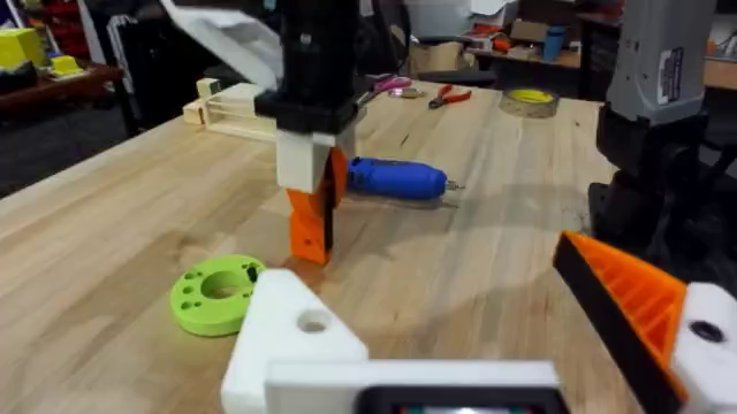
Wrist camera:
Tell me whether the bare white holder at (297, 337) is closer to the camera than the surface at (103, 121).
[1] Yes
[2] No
1
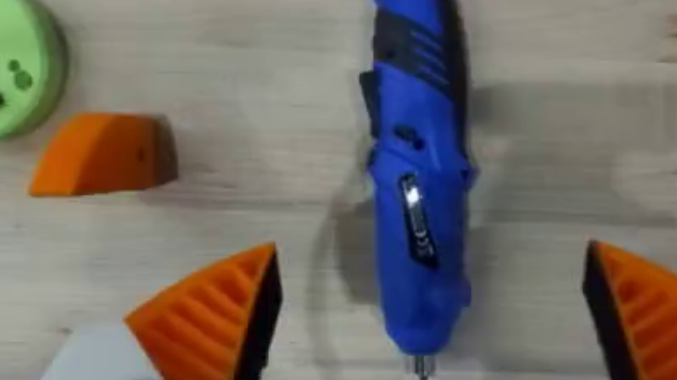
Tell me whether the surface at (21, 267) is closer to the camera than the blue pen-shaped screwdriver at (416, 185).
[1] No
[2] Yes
1
